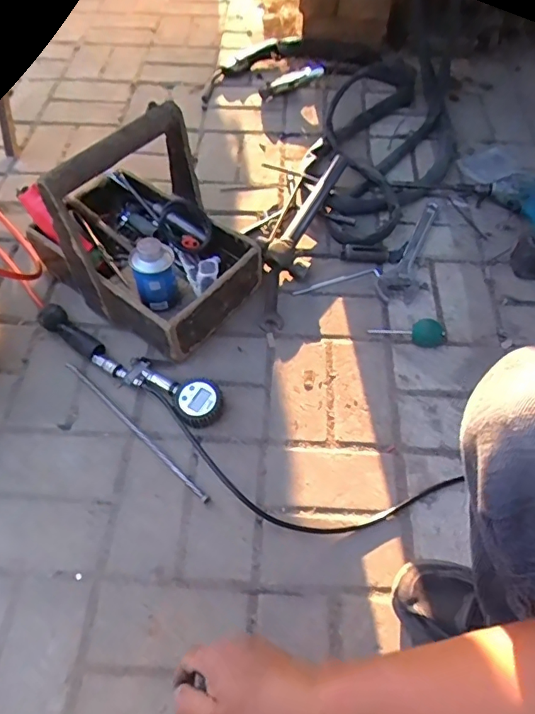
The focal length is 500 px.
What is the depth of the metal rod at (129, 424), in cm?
76.2
